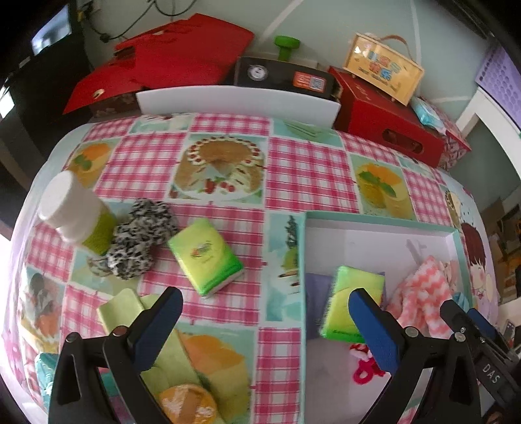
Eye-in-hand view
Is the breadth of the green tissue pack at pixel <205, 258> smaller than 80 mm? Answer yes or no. yes
